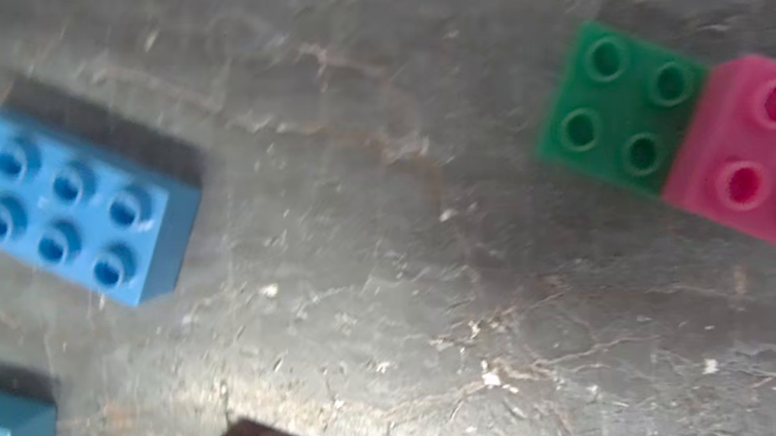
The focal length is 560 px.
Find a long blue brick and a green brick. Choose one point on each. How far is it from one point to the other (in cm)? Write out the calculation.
Long blue brick: pixel (36, 193), depth ≈ 15.2 cm
Green brick: pixel (629, 88), depth ≈ 13.7 cm
Offset across the image ≈ 15.6 cm
Depth offset = 15.2 - 13.7 = 1.5 cm
Straight-line distance = √(offset across the image² + depth offset²) = √(15.6² + 1.5²) = 15.7 cm
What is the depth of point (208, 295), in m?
0.174
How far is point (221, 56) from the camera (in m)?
0.162
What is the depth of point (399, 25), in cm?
15.7
